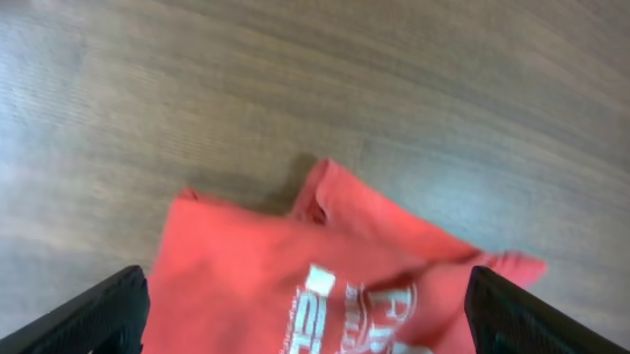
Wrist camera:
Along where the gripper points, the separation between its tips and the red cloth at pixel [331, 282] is 95 millimeters.
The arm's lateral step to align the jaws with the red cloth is 13 millimeters right.
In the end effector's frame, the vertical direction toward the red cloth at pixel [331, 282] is down.
